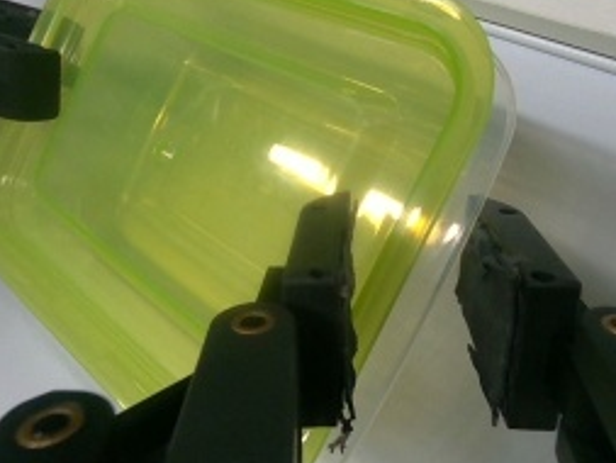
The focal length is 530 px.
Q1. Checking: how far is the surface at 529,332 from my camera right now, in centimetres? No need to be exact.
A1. The surface at 529,332 has a depth from the camera of 7 cm.

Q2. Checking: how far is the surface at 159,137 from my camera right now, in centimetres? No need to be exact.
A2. The surface at 159,137 has a depth from the camera of 17 cm.

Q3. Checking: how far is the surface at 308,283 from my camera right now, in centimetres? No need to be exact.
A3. The surface at 308,283 has a depth from the camera of 7 cm.

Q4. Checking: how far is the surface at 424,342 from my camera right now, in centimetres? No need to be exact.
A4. The surface at 424,342 has a depth from the camera of 15 cm.

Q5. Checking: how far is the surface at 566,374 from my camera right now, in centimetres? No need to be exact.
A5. The surface at 566,374 has a depth from the camera of 7 cm.

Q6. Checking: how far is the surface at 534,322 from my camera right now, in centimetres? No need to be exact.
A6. The surface at 534,322 has a depth from the camera of 7 cm.

